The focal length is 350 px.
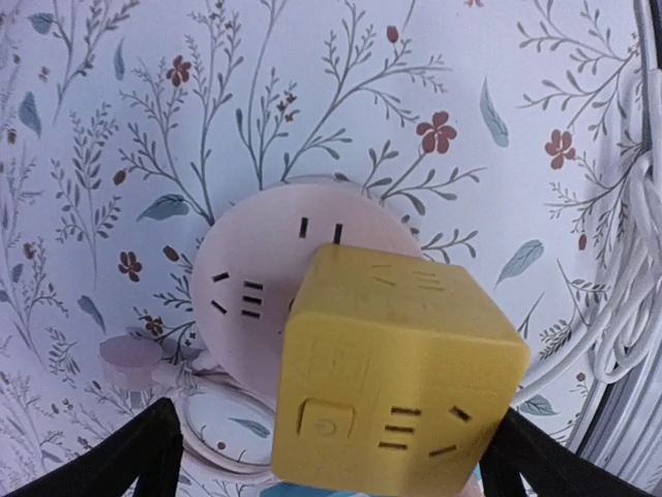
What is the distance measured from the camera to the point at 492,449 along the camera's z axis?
81 millimetres

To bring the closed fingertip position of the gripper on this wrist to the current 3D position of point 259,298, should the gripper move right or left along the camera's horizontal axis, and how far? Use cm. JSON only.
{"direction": "left", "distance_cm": 2.8}

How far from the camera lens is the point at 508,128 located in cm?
14.0

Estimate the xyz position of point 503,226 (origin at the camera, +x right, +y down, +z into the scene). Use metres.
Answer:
(0.081, -0.008, 0.151)

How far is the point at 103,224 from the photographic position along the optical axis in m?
0.167

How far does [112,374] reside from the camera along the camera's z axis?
15.2 centimetres

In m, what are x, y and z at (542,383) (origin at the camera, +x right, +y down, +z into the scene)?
(0.122, 0.080, 0.165)

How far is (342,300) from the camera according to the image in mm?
81

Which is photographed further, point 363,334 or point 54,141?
point 54,141

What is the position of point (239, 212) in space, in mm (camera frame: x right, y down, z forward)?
(-34, -11, 131)

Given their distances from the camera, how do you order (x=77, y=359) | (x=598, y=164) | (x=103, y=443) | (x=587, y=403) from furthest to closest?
(x=77, y=359)
(x=587, y=403)
(x=598, y=164)
(x=103, y=443)

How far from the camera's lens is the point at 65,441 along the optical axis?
0.744ft

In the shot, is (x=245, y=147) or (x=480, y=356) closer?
(x=480, y=356)

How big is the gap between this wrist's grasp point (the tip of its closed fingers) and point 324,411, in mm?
19

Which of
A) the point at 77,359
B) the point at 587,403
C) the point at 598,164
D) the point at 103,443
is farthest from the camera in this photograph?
the point at 77,359

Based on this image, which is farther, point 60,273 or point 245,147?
point 60,273

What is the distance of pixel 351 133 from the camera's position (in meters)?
0.147

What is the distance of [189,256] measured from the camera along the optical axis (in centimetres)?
16.7

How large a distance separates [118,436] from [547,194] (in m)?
0.188

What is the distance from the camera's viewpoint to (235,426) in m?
0.193

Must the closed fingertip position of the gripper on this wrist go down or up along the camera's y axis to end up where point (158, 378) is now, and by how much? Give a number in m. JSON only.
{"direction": "down", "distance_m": 0.019}

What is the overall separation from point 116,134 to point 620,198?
0.265 meters

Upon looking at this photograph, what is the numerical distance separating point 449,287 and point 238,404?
0.147m

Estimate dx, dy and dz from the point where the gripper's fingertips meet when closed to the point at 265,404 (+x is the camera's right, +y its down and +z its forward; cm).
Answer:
(-3.6, 3.8, 9.0)

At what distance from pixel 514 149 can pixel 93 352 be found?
0.890 feet

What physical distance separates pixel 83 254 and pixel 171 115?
0.099 meters

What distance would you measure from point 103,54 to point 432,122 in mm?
172
